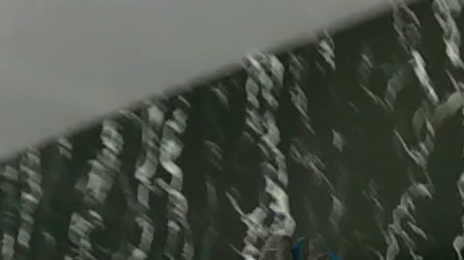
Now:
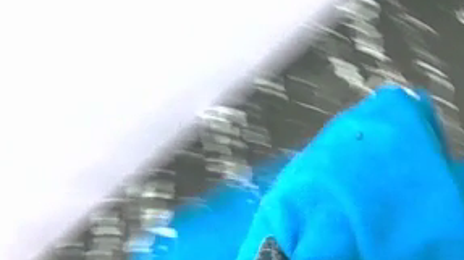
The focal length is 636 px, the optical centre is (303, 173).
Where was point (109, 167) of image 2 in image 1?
[122, 80]
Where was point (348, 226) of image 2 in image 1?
moved
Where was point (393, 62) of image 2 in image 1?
out of view
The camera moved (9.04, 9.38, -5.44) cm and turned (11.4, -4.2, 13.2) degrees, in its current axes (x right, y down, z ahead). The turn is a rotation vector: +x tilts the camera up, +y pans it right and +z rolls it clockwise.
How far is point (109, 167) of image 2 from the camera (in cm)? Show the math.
In image 1: (122, 80)
Lens distortion: small
With the camera's turn undone = (122, 80) rotated by (-11.4, 4.2, -13.2) degrees = (170, 244)
Shift in y = 244 - 167 = 77 px
Pixels from centre = 244 - 173 = 71 px
Depth = (focal length · move down - pixels from centre · move ahead) / shift = (636 · 9.38 - 71 · (-5.44)) / 77 = (5965.68 - (-386.24)) / 77 = 6351.92 / 77 = 82.5 cm
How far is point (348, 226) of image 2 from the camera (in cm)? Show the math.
In image 1: it moved, so can't triangulate
Estimated depth ≈ 12.8 cm
